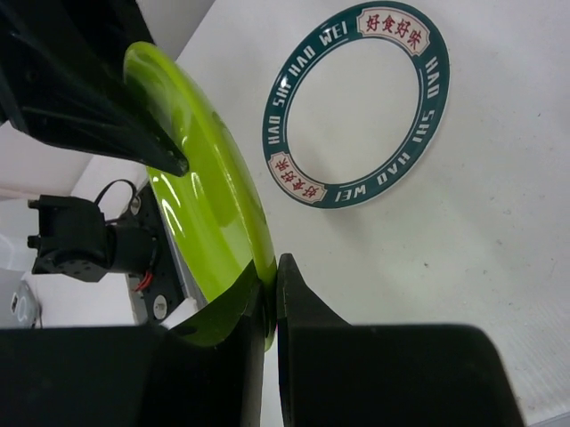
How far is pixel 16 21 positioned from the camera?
125 millimetres

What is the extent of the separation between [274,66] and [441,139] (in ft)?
0.691

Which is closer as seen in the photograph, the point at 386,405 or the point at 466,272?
the point at 386,405

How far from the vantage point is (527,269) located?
0.686 ft

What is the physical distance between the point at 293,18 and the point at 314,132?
5.77 inches

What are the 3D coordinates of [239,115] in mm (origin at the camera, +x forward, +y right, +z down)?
(411, -56, -118)

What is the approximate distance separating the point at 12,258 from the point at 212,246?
272mm

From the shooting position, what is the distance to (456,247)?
237 millimetres

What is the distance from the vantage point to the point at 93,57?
0.149 meters

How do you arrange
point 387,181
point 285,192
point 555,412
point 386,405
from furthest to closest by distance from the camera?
point 285,192, point 387,181, point 555,412, point 386,405

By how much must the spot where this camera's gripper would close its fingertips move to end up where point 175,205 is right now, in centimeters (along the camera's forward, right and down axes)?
(7.2, -6.4, -2.6)

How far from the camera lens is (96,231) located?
39.5 cm

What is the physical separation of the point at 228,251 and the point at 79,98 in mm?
105

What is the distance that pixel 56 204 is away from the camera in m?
0.381

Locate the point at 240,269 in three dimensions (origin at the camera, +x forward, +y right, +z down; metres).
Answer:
(0.191, -0.025, 0.029)

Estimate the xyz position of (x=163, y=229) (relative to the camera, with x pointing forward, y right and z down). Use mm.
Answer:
(473, -166, 18)

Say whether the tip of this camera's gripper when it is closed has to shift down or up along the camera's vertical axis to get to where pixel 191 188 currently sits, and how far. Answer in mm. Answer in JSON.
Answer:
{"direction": "up", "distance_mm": 36}

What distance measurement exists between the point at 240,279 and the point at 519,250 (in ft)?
0.614

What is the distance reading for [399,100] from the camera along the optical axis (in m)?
0.274

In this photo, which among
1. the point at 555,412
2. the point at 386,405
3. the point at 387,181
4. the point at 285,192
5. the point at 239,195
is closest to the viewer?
the point at 386,405

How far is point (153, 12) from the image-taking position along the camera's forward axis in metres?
0.546

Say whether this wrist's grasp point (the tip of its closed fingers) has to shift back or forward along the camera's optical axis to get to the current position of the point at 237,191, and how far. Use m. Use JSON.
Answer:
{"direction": "back", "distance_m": 0.033}

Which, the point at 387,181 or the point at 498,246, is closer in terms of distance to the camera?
the point at 498,246

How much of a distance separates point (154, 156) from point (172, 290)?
0.951 ft

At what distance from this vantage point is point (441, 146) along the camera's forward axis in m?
0.253

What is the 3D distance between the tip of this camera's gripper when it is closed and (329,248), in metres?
0.159

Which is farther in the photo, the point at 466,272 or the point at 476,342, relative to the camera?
the point at 466,272
